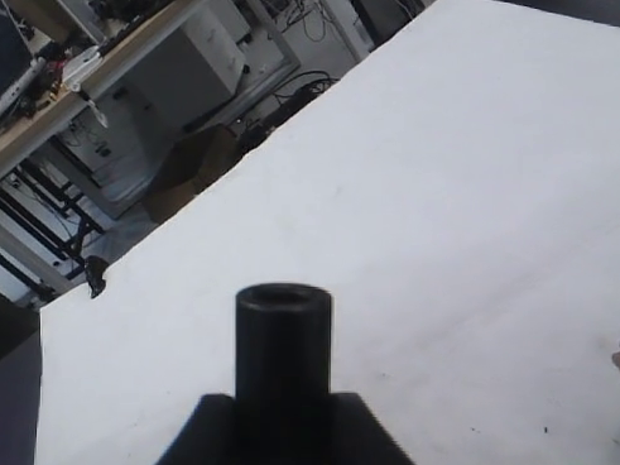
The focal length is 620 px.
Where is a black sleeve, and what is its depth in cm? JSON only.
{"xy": [280, 380], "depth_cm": 10.5}
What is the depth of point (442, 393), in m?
0.341
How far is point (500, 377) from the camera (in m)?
0.327
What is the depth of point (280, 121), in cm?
205.8
